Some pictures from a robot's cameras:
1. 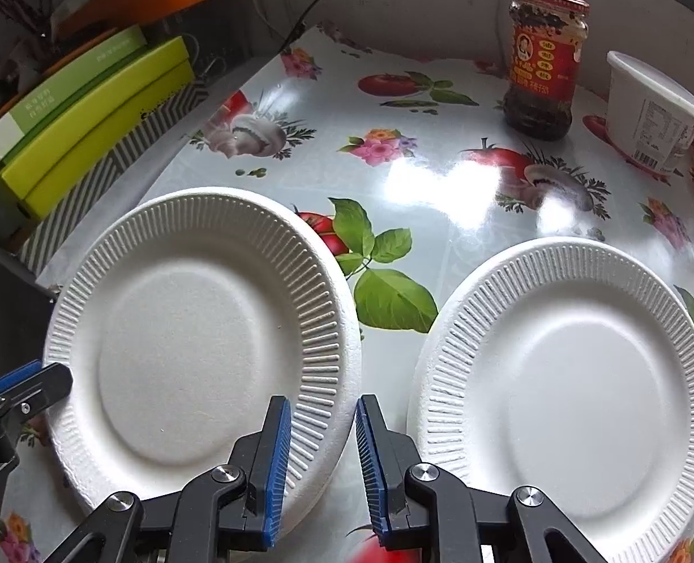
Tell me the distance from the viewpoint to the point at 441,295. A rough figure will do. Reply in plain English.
It's roughly 17 cm from the lens.
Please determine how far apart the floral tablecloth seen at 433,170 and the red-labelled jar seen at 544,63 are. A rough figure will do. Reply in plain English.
14 cm or so.
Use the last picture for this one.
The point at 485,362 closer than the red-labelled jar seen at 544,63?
yes
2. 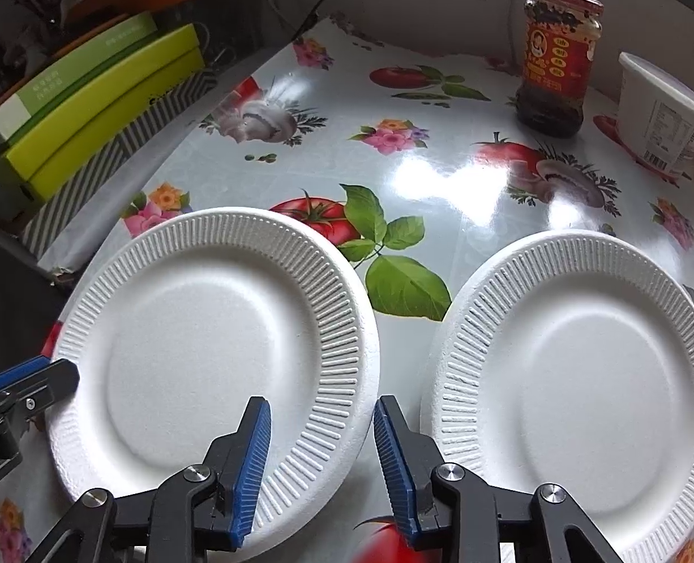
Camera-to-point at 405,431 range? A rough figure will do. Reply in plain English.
Estimated at 9 cm.
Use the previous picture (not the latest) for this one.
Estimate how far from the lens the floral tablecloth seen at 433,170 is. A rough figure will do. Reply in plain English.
Depth: 23 cm.
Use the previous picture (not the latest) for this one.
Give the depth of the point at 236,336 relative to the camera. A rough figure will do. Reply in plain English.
Looks like 15 cm.
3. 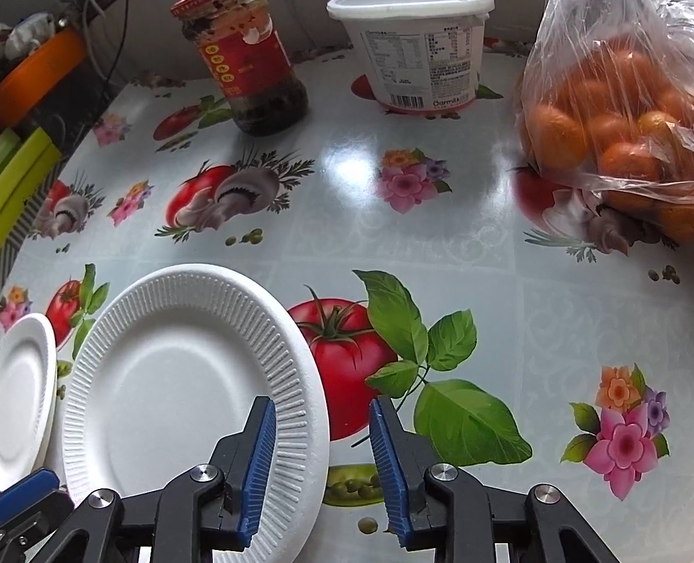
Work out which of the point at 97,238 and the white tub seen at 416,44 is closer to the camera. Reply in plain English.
It looks like the white tub seen at 416,44 is nearer.
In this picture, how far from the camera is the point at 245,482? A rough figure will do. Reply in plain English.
7 cm or so.
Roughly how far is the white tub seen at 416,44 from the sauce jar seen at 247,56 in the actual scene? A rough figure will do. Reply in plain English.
Close to 12 cm.
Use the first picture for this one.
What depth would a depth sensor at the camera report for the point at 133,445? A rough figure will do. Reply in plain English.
That's 13 cm.
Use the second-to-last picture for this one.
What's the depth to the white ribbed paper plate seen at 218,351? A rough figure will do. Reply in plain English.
The white ribbed paper plate seen at 218,351 sits about 15 cm away.
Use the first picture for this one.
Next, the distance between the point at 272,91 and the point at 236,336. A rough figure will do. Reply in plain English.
About 26 cm.
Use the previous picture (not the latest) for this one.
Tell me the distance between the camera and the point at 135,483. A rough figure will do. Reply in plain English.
It's roughly 12 cm from the lens.
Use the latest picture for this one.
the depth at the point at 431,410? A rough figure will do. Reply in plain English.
It's 13 cm away.
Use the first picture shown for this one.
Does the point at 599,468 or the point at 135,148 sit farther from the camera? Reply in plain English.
It's the point at 135,148.
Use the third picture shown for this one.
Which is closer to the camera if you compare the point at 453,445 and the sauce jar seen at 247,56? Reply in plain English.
It's the point at 453,445.
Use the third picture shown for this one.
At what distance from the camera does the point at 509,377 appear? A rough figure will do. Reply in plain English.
Close to 13 cm.
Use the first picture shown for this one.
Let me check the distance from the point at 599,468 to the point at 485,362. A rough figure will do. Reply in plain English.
It comes to 8 cm.
